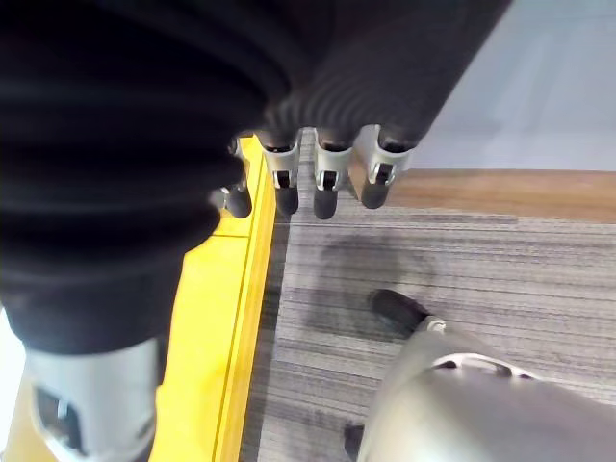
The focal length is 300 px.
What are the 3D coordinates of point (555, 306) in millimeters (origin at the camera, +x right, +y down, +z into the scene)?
(451, 103, 523)

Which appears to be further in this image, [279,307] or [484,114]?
[279,307]

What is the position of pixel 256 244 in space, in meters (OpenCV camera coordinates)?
(-0.053, -0.002, 0.437)

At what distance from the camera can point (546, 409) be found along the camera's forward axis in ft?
0.55

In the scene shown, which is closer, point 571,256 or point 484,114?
point 484,114

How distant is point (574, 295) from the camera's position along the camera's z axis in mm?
517

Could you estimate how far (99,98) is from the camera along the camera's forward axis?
0.04m

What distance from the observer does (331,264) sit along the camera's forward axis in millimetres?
646

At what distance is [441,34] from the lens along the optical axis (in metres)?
0.06

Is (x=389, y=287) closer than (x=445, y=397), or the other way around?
(x=445, y=397)

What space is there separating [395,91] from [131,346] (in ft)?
0.29

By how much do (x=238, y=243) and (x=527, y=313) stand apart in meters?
0.51

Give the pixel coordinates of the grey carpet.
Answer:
[462,278]

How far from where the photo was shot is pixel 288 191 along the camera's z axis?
0.666 feet

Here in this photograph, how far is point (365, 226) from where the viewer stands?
640mm

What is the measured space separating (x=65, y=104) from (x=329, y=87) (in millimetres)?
55

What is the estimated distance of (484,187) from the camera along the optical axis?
0.49m

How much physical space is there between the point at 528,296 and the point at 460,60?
24.16 inches
